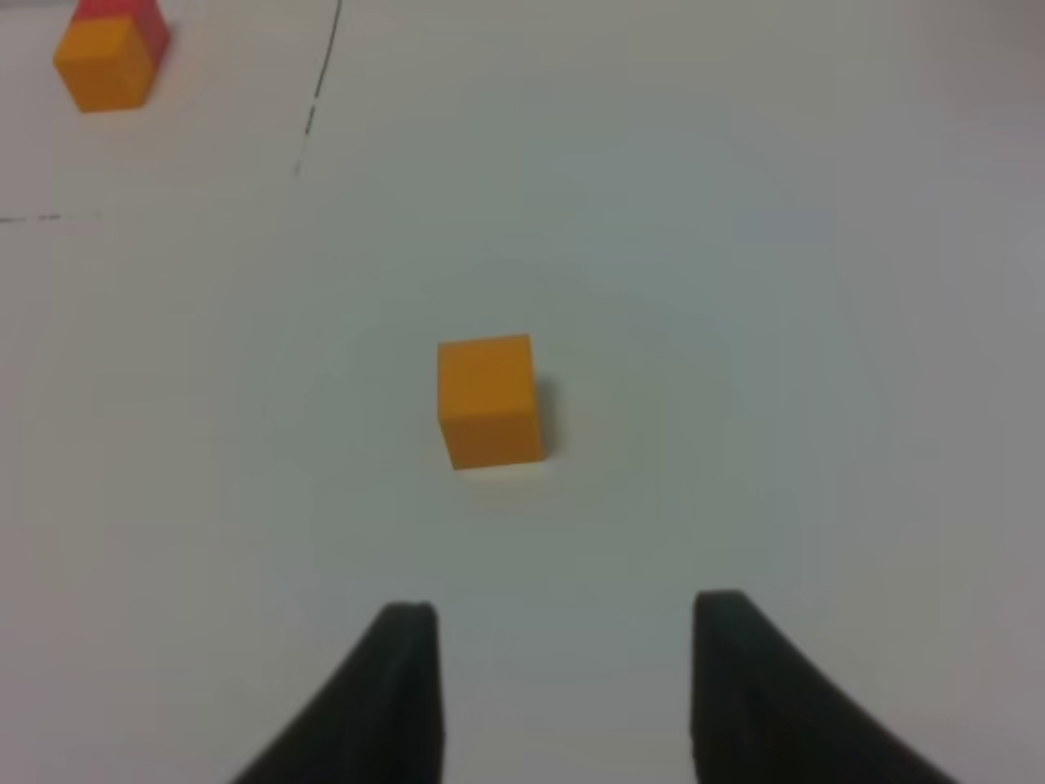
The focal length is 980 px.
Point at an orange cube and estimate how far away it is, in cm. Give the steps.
Pixel: (489, 402)
Opposite edges: (483, 338), (494, 466)
Apparent span = sqrt((494 - 483)^2 + (466 - 338)^2) = 128 px
Real span: about 5.4 cm
Depth = focal length * real span / apparent span = 980 * 5.4 / 128 = 41.3 cm
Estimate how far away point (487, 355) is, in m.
0.40
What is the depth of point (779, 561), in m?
0.38
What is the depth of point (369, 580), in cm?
39.0
